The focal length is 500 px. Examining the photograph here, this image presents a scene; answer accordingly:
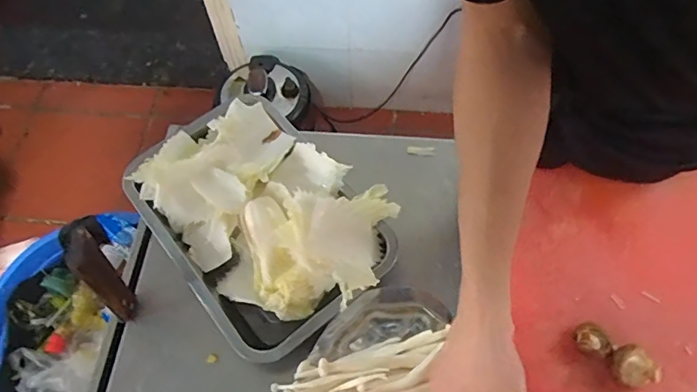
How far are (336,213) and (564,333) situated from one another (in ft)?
0.88

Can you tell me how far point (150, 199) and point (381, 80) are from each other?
3.449 ft

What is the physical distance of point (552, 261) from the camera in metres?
0.56

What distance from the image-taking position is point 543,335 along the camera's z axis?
519 millimetres

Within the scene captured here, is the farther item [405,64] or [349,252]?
[405,64]

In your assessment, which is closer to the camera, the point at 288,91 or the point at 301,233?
the point at 301,233

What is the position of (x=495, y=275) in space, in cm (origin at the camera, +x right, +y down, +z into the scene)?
(11.1, 6.0, 37.6)

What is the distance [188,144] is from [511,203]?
390mm

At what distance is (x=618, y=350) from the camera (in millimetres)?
486

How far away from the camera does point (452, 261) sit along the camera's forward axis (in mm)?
585

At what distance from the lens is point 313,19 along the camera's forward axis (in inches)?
53.08

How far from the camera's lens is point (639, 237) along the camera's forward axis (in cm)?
57.0

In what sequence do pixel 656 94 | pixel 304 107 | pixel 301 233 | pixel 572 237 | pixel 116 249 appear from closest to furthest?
pixel 656 94 → pixel 301 233 → pixel 572 237 → pixel 116 249 → pixel 304 107

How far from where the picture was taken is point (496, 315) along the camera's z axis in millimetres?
372

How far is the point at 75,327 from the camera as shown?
954 mm

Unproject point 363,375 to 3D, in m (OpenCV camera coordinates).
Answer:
(0.014, 0.167, 0.462)

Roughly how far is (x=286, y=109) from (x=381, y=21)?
368 millimetres

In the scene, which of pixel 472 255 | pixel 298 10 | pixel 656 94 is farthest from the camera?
pixel 298 10

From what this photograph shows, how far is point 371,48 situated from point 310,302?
3.529 ft

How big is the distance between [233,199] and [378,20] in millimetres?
979

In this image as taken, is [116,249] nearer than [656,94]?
No

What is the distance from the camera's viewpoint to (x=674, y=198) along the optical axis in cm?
58.7

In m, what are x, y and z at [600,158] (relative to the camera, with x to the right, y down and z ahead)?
(0.276, -0.041, 0.545)
